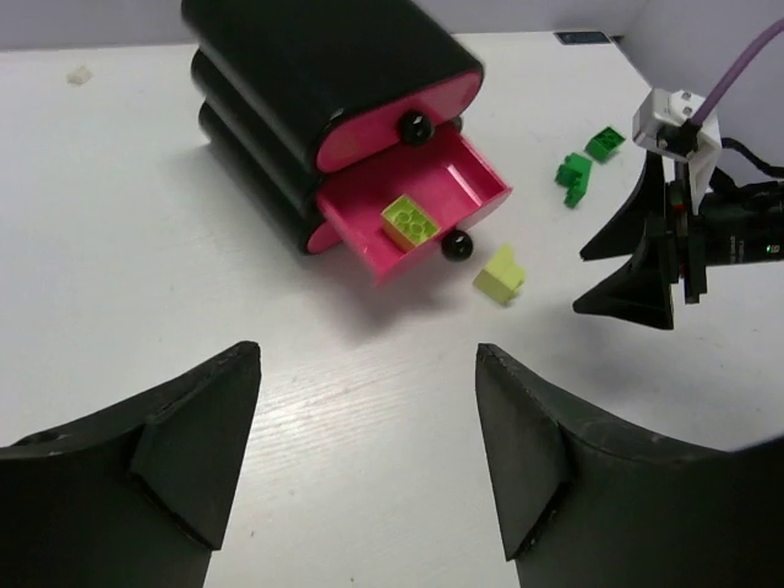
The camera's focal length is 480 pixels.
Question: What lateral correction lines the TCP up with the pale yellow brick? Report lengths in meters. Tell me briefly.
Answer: Roughly 0.125 m right.

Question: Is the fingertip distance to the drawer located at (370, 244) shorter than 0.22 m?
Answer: Nope.

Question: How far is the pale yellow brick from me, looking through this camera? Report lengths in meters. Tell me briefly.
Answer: I'd estimate 0.498 m.

